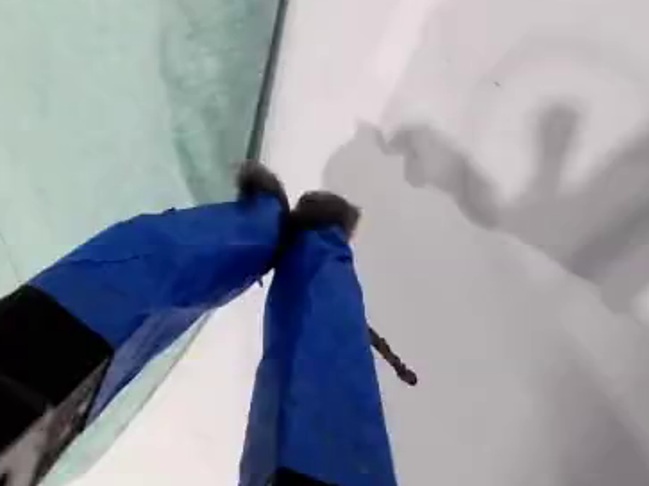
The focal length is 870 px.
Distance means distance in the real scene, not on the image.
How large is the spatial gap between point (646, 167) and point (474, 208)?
4.0 cm

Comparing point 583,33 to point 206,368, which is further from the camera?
point 206,368

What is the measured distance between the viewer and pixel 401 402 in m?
0.226

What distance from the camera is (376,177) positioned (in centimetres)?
22.4

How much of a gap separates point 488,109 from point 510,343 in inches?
2.09

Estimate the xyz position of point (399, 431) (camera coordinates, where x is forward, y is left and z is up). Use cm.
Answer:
(22.7, -2.0, -4.9)

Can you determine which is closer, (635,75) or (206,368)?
(635,75)

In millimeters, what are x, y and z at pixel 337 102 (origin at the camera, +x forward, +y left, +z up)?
(230, -3, 36)

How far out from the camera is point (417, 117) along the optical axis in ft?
0.699

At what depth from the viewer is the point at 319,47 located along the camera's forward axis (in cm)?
23.3

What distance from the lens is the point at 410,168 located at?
216mm

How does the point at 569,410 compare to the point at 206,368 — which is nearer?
the point at 569,410

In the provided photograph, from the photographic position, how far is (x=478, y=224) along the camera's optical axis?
0.672 feet

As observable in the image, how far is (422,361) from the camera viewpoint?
0.721 feet

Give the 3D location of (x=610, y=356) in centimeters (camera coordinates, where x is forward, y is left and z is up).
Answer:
(18.6, -6.0, -2.4)

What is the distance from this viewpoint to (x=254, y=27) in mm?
241

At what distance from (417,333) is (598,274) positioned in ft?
0.164

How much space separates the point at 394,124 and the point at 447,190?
22 mm

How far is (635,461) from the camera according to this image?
0.185m

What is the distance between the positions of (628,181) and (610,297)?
0.95 inches

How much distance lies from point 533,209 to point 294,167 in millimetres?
74
